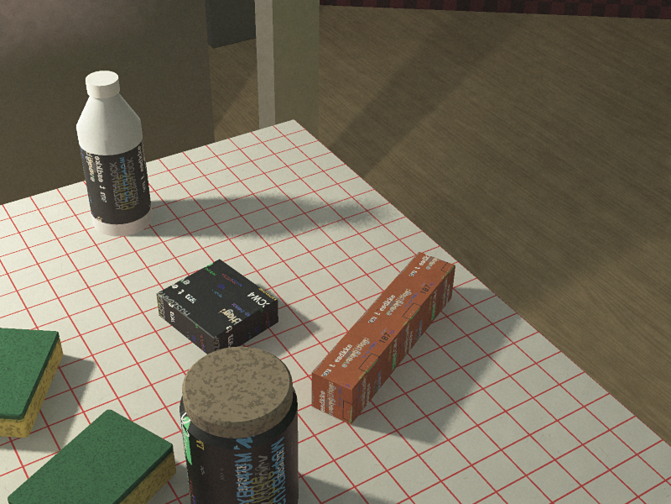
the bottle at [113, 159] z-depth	89.7 centimeters
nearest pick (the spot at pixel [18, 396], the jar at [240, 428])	The jar at [240, 428]
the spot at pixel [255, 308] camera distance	82.7 centimeters
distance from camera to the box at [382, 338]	78.2 centimeters
